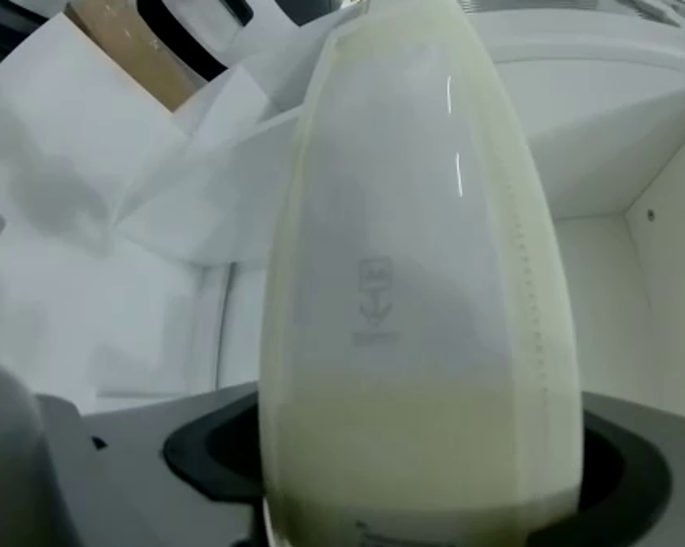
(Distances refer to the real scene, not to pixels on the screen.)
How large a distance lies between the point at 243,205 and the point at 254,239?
0.096m

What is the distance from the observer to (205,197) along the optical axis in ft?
0.959

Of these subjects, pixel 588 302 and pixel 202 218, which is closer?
pixel 588 302

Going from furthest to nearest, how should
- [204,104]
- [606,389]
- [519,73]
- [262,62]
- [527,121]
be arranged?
[204,104] > [262,62] > [606,389] > [527,121] > [519,73]

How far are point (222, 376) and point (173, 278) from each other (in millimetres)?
214

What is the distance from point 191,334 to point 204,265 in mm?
148

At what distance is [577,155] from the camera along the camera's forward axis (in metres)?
0.143

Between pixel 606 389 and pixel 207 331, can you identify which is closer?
pixel 606 389

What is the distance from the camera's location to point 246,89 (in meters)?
0.346

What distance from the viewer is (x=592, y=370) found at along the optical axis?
175 millimetres

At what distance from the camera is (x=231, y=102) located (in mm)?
326

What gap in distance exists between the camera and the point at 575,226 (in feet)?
0.729

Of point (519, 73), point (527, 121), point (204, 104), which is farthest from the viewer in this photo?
point (204, 104)

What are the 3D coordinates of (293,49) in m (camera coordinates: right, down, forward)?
(-0.098, -0.354, 0.313)

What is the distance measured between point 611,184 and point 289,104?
20.62 inches

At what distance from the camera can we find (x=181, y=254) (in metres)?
0.462

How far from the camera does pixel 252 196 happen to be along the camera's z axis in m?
0.285

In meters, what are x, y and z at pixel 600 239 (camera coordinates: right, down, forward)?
(0.323, -0.043, 0.201)

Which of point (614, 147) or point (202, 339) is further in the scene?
point (202, 339)

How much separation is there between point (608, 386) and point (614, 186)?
234 millimetres

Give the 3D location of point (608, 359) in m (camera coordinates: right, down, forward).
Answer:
(0.293, 0.104, 0.167)

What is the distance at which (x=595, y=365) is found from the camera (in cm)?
17.4

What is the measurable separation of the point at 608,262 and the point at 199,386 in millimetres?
720
